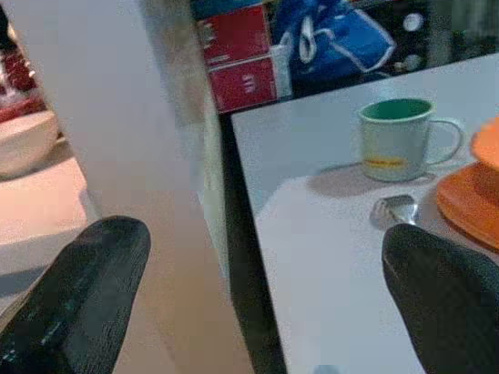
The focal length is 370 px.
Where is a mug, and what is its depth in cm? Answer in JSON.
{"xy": [395, 126], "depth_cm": 40.2}
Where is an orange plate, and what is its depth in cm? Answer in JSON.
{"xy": [481, 199], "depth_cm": 35.0}
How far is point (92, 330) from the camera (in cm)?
6.8
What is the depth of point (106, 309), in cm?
7.4
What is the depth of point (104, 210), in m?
0.347
